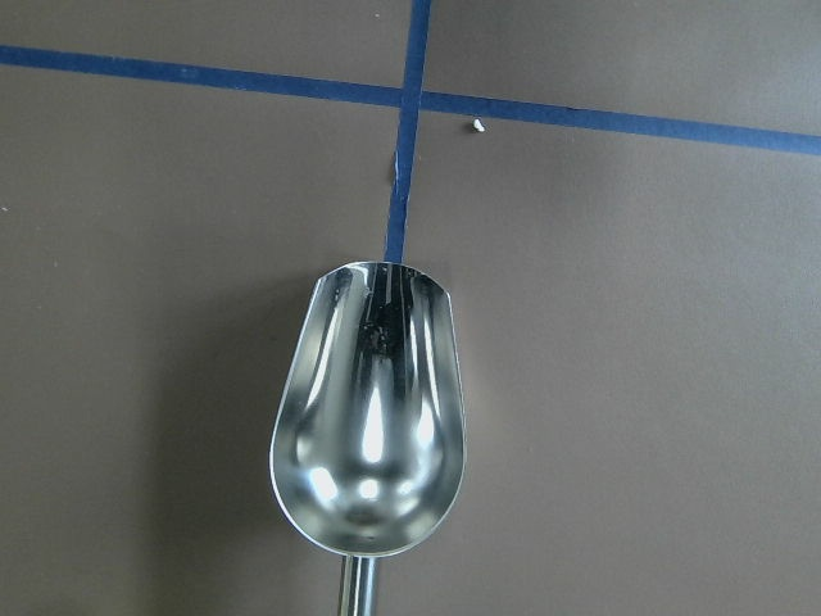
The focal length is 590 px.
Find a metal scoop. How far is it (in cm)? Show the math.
Pixel: (368, 430)
Endpoints: (272, 438), (463, 438)
Span in pixels = 463 - 272 = 191 px
True span ≈ 9.8 cm
Depth = focal length × true span / span in pixels = 590 × 9.8 / 191 = 30.3 cm
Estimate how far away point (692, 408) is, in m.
0.338
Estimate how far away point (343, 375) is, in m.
0.310
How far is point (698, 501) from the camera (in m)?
0.342
